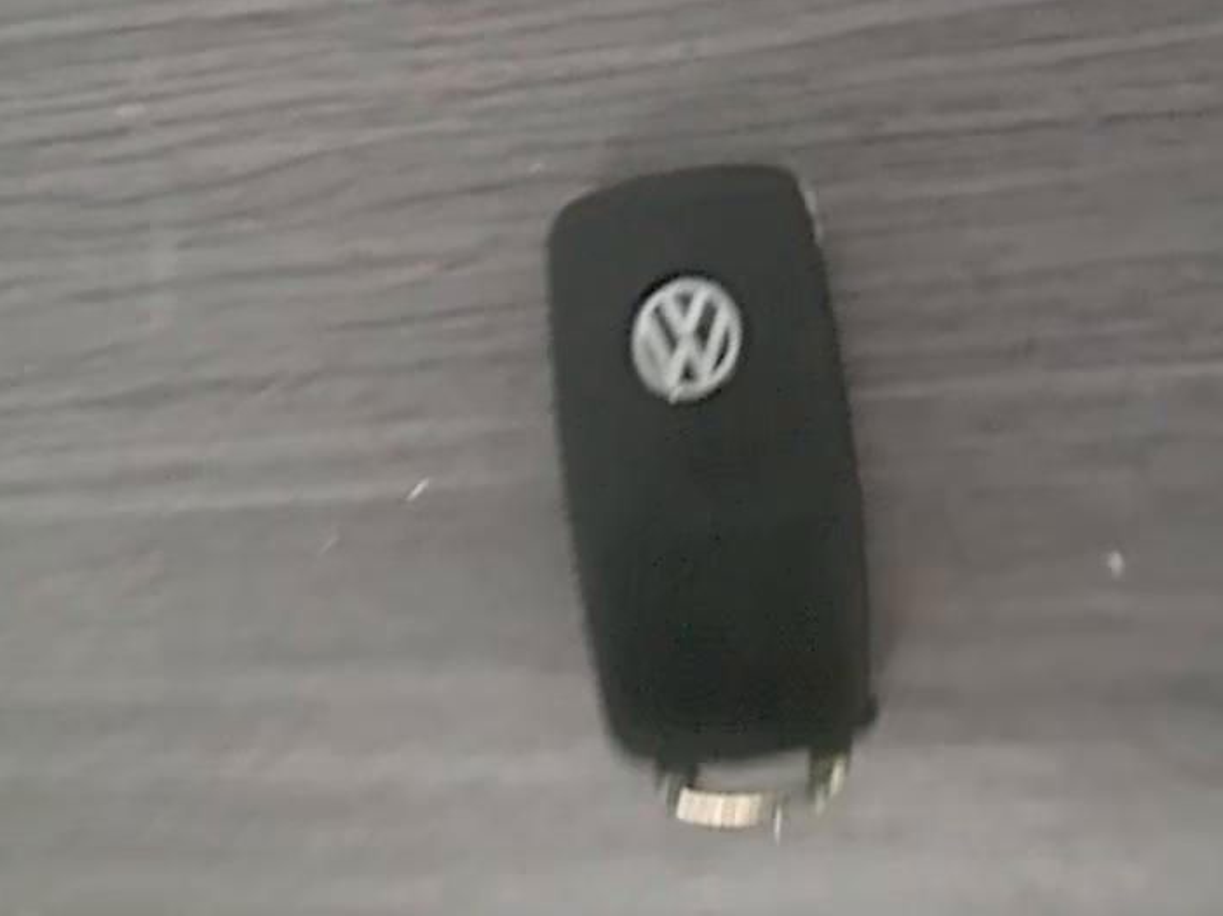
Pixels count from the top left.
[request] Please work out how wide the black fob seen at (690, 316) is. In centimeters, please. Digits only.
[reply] 3.2
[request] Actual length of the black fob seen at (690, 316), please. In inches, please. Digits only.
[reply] 2.9
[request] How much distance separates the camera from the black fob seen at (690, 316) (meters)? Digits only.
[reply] 0.130
